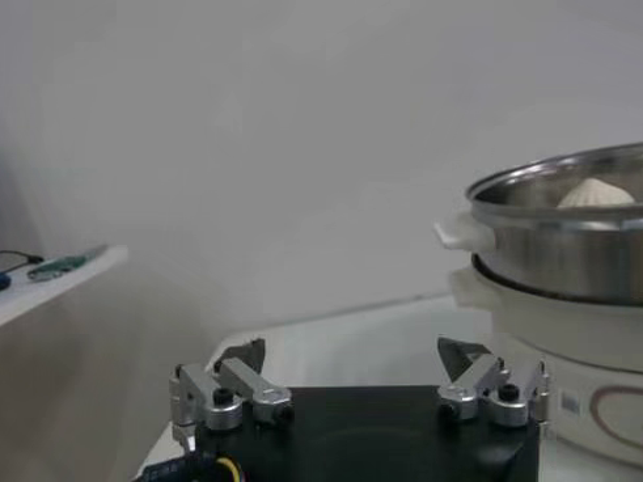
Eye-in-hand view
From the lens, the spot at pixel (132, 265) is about 788mm away.
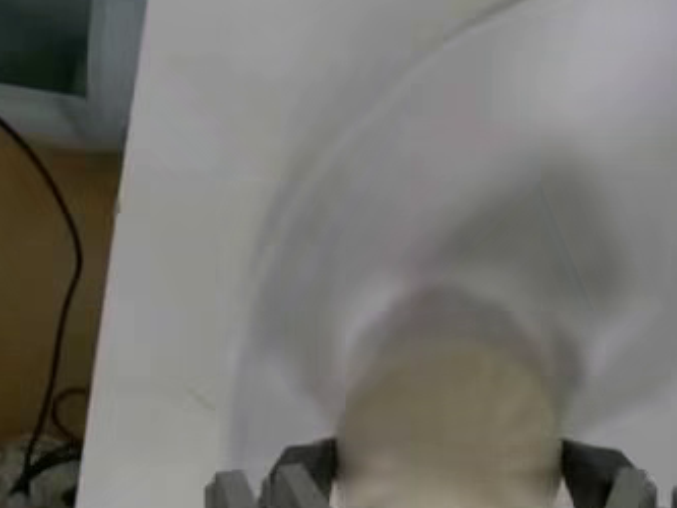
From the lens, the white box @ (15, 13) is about 831mm away.
